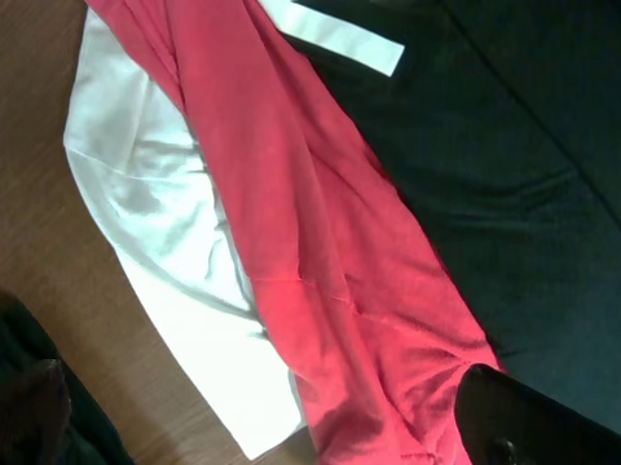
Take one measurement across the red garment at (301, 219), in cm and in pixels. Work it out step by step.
Physical size ≈ 8.5 cm
Edge pixels: (238, 251), (384, 178)
Apparent size = √((384 - 238)² + (251 - 178)²) = 163 px
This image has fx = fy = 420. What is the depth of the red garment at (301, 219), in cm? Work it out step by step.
Distance = focal length · physical size / apparent size = 420 · 8.5 / 163 = 21.9 cm
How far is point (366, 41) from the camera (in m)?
0.20
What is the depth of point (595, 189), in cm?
19.5
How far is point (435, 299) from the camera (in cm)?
21.9
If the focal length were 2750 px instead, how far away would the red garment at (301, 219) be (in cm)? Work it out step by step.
Distance = focal length · physical size / apparent size = 2750 · 8.5 / 163 = 143.4 cm
